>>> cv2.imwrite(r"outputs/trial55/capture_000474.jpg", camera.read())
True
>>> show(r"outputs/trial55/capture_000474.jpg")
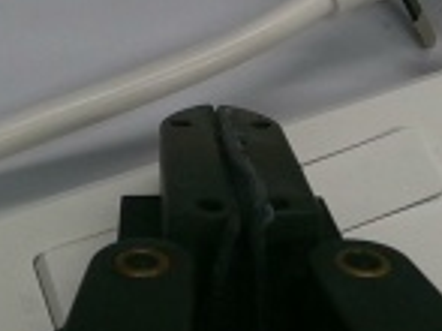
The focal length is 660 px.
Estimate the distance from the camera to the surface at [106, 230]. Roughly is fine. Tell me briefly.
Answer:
108 mm.
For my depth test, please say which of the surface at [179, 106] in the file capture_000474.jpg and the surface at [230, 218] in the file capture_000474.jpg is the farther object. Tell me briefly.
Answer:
Probably the surface at [179, 106] in the file capture_000474.jpg.
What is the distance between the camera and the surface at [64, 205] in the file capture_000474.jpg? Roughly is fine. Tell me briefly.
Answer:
Looks like 108 mm.
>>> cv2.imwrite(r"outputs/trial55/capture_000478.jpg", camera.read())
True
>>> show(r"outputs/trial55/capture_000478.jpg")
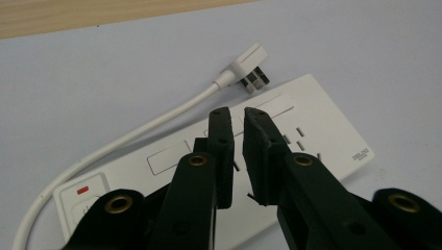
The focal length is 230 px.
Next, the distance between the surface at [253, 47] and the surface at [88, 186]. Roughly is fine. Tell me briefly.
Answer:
About 160 mm apart.
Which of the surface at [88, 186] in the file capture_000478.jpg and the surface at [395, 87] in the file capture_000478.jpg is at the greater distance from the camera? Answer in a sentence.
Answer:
I'd go with the surface at [395, 87] in the file capture_000478.jpg.
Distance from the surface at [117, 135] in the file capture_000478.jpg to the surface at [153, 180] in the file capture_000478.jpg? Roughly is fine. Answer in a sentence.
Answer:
I'd say 63 mm.
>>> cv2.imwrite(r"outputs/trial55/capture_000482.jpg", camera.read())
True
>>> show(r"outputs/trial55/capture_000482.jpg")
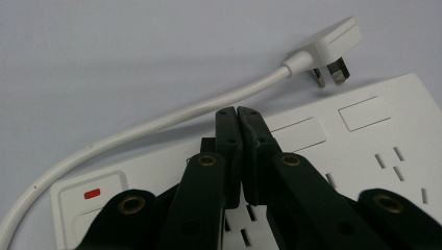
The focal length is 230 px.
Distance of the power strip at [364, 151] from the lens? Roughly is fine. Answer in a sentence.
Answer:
Its depth is about 120 mm.
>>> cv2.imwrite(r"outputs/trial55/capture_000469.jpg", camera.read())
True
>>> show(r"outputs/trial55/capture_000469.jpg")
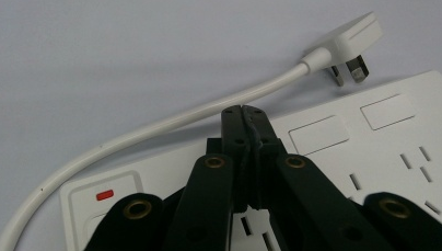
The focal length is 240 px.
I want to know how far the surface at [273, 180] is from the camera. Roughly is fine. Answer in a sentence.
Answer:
It's about 75 mm away.
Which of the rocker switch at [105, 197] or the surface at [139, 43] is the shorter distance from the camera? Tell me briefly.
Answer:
The rocker switch at [105, 197], by the look of it.
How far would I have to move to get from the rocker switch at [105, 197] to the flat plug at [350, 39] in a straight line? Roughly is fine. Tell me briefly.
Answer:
approx 146 mm
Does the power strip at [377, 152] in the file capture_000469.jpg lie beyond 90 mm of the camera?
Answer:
Yes.
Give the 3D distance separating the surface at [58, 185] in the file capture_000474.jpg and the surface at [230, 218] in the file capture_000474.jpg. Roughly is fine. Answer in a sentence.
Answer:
I'd say 66 mm.
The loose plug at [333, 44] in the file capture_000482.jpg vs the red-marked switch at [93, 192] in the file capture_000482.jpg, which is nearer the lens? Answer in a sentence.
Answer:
The red-marked switch is in front.
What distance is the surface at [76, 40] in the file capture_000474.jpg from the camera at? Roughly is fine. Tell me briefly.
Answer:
Roughly 148 mm.
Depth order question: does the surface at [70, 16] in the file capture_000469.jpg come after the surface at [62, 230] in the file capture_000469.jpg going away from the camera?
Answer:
Yes.
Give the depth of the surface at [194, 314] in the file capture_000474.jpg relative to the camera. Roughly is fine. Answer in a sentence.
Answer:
That's 68 mm.
